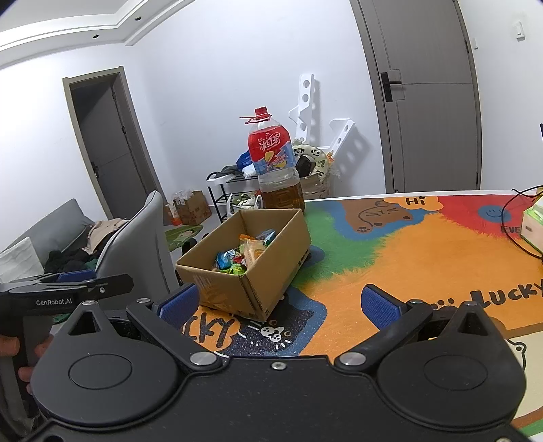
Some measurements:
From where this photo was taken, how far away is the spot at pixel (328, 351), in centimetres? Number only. 29.8
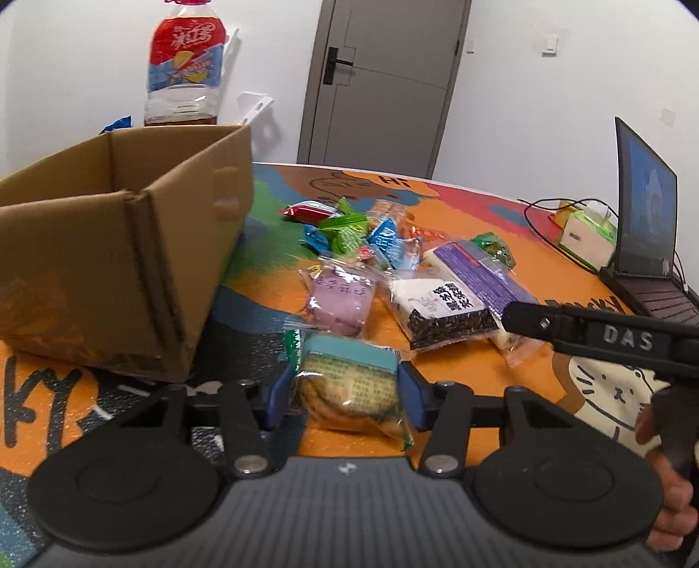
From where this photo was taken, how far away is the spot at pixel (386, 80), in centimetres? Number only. 159.1
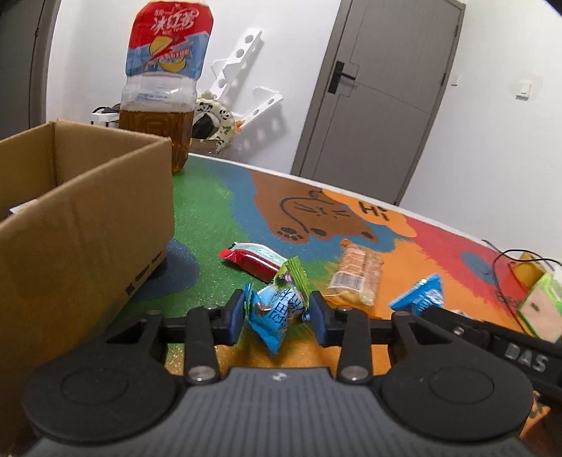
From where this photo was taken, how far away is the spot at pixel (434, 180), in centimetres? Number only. 142.2
